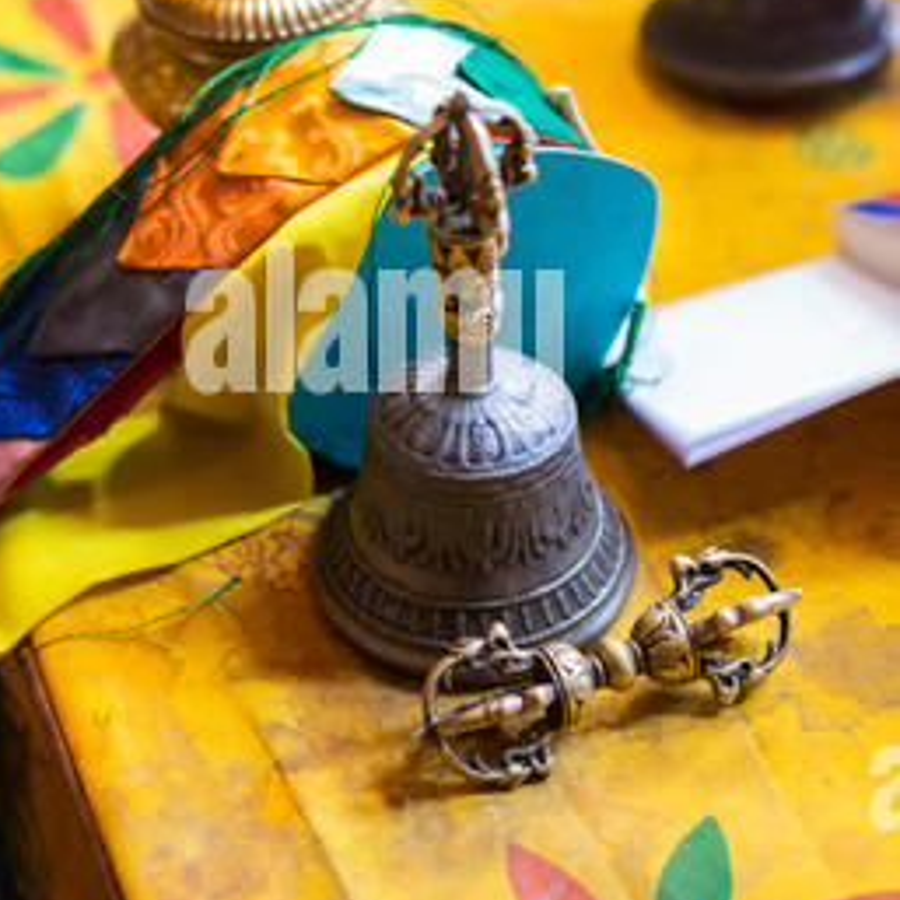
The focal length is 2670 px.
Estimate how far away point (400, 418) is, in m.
0.775
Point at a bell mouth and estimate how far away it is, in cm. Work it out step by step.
Pixel: (464, 621)
Opposite edges: (320, 604), (632, 586)
Apparent size = sqrt((632 - 320)^2 + (604 - 586)^2) = 313 px
Actual size: about 9.2 cm
Depth = focal length * actual size / apparent size = 2670 * 9.2 / 313 = 78.5 cm
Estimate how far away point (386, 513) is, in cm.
78.3
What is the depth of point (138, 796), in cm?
75.6
